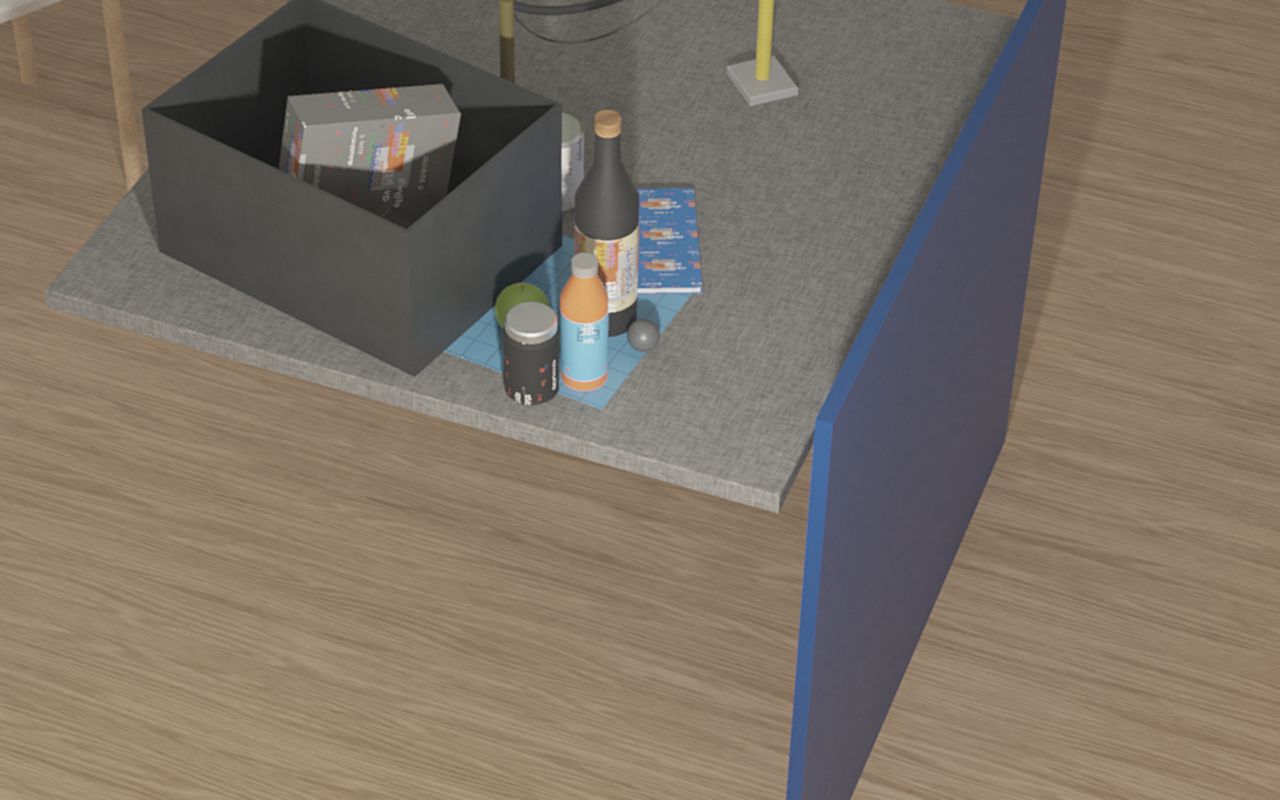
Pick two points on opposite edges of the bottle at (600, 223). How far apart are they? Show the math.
Real span ~ 7.4 cm
Edge pixels: (575, 223), (638, 223)
Apparent span = 638 - 575 = 63 px
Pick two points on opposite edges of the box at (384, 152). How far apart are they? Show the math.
Real span ~ 20.8 cm
Edge pixels: (280, 160), (454, 147)
Apparent span = sqrt((454 - 280)**2 + (160 - 147)**2) = 174 px
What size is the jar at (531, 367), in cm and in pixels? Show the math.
Real span ~ 12.2 cm
Edge pixels: (531, 302), (531, 404)
Apparent span = 404 - 302 = 102 px
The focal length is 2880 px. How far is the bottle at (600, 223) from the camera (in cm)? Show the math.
Distance = focal length * real span / apparent span = 2880 * 7.4 / 63 = 338.3 cm
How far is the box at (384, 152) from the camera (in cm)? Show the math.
Distance = focal length * real span / apparent span = 2880 * 20.8 / 174 = 344.3 cm
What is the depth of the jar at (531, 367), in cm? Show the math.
Distance = focal length * real span / apparent span = 2880 * 12.2 / 102 = 344.5 cm
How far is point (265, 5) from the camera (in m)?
5.33
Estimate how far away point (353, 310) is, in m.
3.40
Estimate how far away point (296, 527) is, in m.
4.33
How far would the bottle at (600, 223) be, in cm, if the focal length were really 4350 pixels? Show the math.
Distance = focal length * real span / apparent span = 4350 * 7.4 / 63 = 511.0 cm
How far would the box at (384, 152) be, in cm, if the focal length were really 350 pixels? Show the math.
Distance = focal length * real span / apparent span = 350 * 20.8 / 174 = 41.8 cm
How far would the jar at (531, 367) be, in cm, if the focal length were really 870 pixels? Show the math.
Distance = focal length * real span / apparent span = 870 * 12.2 / 102 = 104.1 cm
